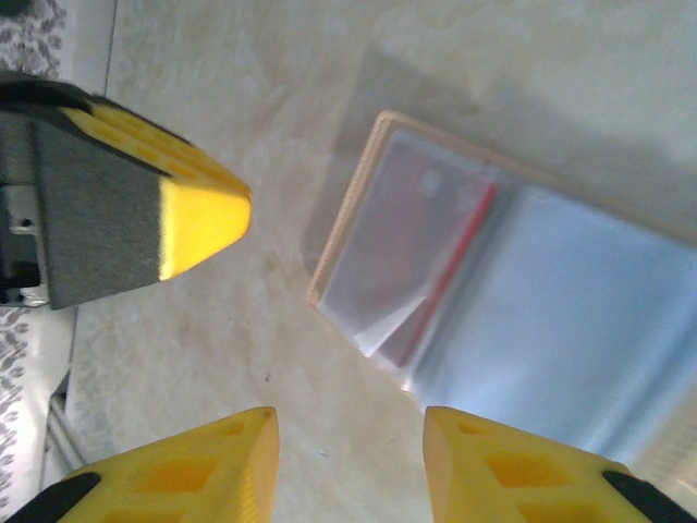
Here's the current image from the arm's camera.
From the camera's point of view, which is nearer: point (x=283, y=296) or point (x=627, y=111)? -> I'd say point (x=627, y=111).
From the camera's point of view, which is nearer: point (x=321, y=215) or point (x=695, y=250)? -> I'd say point (x=695, y=250).
From the camera's point of view, which is nearer: point (x=316, y=226) or point (x=241, y=337)? -> I'd say point (x=316, y=226).
How far is point (x=178, y=48) from me, looking through this camera? -> I'd estimate 36.9 centimetres.
How long would a straight line from point (x=316, y=226) to point (x=627, y=111) be? -> It's about 14.8 centimetres.
How long would a straight line from point (x=241, y=337) to point (x=283, y=296) be? -> Approximately 5.0 centimetres.
